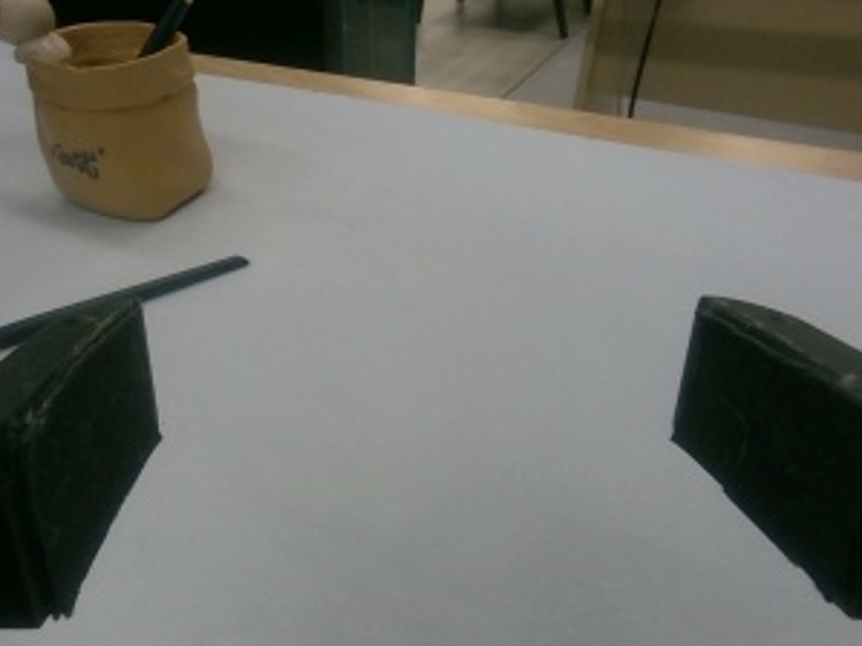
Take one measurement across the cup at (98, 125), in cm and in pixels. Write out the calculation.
Physical span ≈ 8.0 cm
Opposite edges: (37, 138), (196, 106)
Span in the image = √((196 - 37)² + (138 - 106)²) = 162 px
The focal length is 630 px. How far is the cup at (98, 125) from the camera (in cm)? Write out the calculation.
Distance = focal length · physical span / span in the image = 630 · 8.0 / 162 = 31.1 cm
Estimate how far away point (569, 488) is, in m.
0.188
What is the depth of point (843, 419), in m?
0.066
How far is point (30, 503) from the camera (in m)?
0.068
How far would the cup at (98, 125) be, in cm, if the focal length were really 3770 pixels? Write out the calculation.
Distance = focal length · physical span / span in the image = 3770 · 8.0 / 162 = 186.2 cm
